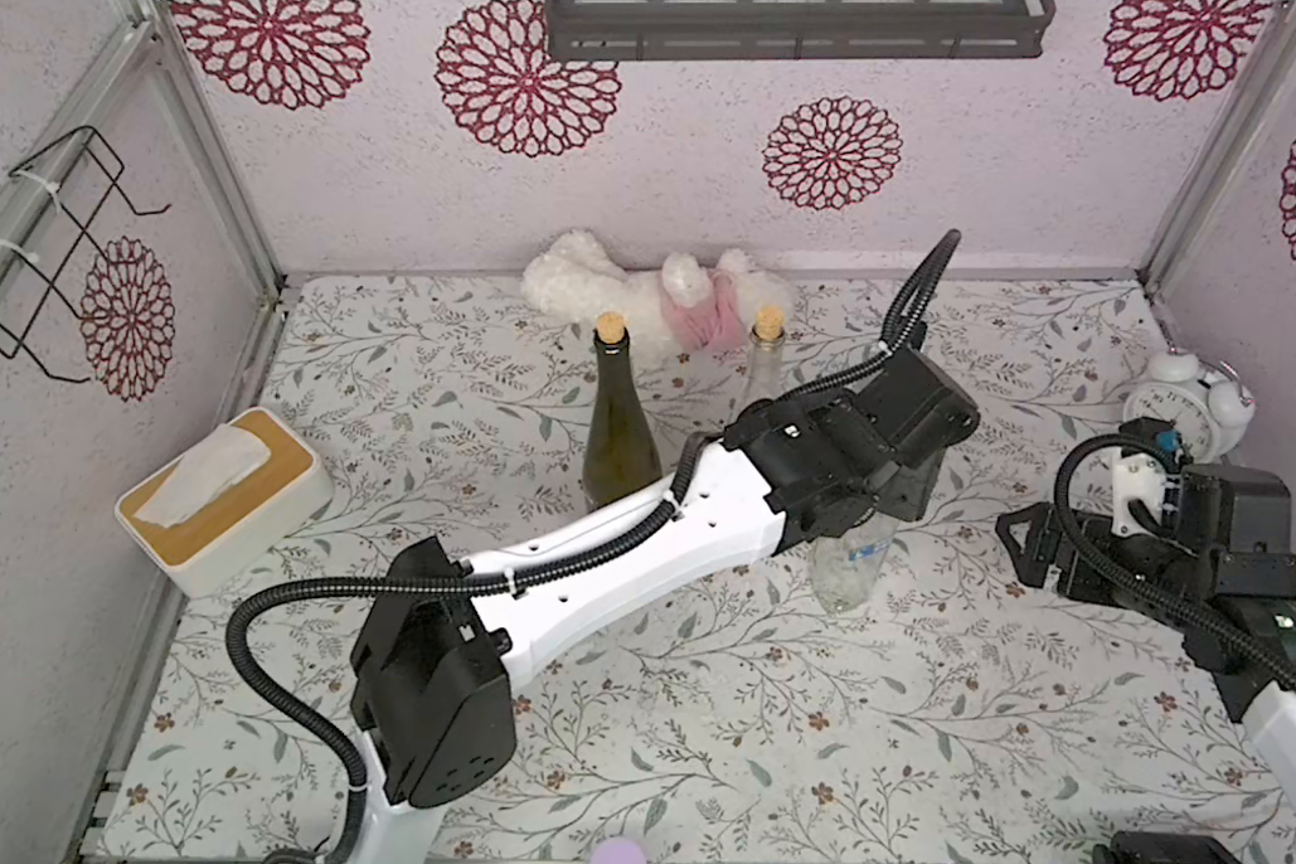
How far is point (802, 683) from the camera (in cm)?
89.8
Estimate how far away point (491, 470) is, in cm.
105.2
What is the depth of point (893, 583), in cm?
95.7
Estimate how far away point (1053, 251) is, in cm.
126.5
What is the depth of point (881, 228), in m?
1.234
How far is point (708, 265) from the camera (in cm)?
114.6
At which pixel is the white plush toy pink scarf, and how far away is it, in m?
(687, 306), 1.055 m
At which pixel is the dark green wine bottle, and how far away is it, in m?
(616, 436), 0.819 m
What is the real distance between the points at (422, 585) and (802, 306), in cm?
81.1
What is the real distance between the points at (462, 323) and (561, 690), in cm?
50.3
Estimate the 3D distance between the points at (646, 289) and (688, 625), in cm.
38.0
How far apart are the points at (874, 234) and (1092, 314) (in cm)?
29.4
